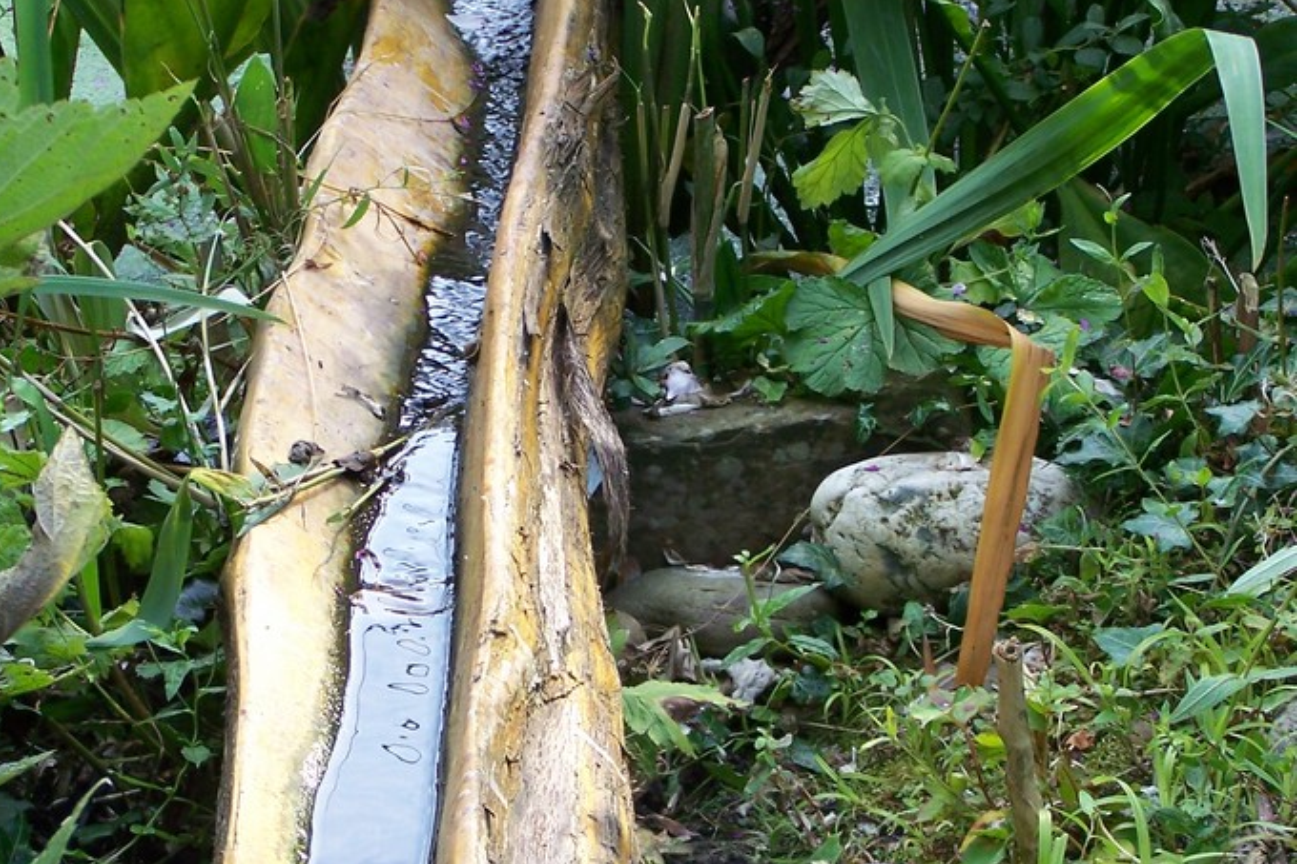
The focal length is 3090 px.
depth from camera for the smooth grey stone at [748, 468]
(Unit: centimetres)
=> Roughly 227.6 cm from the viewpoint.
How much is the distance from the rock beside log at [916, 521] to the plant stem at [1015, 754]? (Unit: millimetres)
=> Best guess: 367 mm.
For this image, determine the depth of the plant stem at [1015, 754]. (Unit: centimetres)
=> Roughly 179.3 cm.
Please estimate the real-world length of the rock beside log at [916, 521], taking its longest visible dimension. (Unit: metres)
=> Around 0.176 m, longest side.
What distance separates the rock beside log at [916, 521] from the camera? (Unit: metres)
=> Its depth is about 2.136 m.
